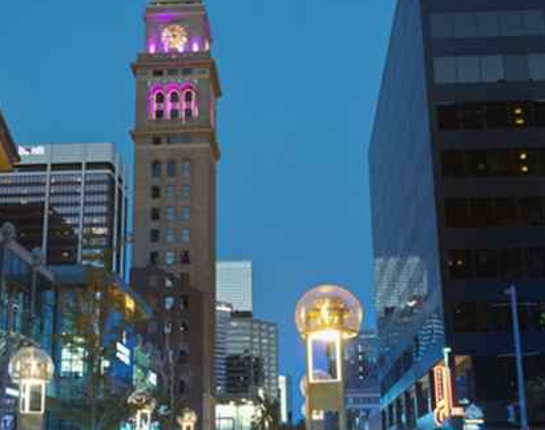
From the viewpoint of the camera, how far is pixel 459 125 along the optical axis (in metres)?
75.8

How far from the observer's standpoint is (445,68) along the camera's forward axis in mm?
77360

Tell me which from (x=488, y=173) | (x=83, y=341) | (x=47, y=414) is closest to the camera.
(x=83, y=341)

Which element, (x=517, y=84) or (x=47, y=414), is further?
(x=517, y=84)

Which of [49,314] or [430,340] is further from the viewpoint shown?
[430,340]

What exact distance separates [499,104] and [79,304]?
5390 cm

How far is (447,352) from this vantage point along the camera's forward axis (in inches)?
2492

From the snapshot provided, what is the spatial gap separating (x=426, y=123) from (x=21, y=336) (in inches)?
1586

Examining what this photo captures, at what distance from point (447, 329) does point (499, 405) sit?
6.84 m

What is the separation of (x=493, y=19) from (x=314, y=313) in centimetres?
7138

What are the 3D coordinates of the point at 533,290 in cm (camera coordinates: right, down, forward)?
(2064, 600, 7227)

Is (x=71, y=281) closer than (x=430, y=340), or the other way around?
(x=71, y=281)

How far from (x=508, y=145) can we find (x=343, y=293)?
66.2m

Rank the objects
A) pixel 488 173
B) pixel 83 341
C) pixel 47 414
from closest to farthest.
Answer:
pixel 83 341
pixel 47 414
pixel 488 173

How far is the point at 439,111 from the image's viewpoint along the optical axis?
3005 inches

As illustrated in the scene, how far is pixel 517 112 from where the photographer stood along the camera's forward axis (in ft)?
251

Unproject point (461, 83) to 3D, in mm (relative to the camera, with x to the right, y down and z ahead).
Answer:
(15969, -11104, 77019)

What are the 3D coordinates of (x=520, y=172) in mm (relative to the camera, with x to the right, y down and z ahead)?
(20323, -3486, 74994)

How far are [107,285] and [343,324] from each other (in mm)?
18423

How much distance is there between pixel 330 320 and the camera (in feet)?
40.2

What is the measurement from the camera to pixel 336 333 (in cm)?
1209

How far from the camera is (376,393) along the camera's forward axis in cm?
4643

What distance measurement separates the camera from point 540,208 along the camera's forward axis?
7427cm
